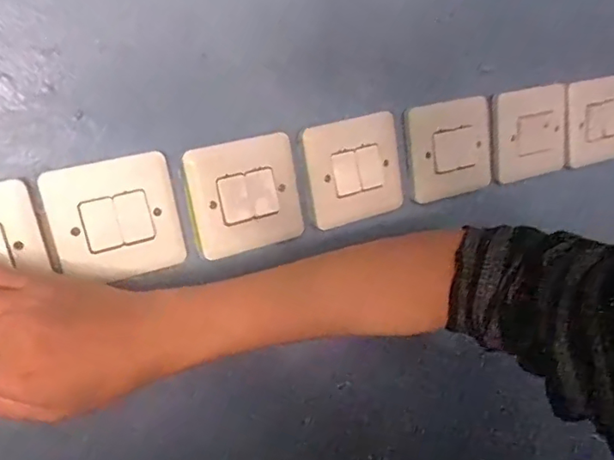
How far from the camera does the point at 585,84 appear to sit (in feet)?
1.69

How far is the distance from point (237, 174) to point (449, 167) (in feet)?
0.62

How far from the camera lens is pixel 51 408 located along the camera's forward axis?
0.31 meters

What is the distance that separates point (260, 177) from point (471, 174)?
0.20 m

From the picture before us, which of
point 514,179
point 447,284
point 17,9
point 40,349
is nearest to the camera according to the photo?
point 40,349

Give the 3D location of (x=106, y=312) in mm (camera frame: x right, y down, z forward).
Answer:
(-115, 48, 317)

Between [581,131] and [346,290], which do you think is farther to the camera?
[581,131]

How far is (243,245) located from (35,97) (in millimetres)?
164

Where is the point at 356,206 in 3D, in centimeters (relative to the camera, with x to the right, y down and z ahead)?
(3.9, -1.9, 43.6)

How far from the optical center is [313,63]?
421mm

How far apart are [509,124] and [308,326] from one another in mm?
259

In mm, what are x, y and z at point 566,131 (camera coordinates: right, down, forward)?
(240, -91, 510)

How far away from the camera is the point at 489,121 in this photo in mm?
471

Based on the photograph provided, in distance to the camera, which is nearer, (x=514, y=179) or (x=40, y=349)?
(x=40, y=349)

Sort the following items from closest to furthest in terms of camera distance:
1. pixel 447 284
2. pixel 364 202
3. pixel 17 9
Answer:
pixel 17 9, pixel 447 284, pixel 364 202

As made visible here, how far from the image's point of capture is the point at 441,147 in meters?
0.46

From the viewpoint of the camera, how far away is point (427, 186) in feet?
1.52

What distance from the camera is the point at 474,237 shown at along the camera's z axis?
1.340 feet

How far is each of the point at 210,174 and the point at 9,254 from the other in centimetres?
13.4

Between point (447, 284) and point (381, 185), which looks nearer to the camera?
point (447, 284)

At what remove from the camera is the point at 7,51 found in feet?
1.08

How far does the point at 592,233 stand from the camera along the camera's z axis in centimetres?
75.9

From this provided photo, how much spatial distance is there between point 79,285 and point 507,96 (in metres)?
0.37
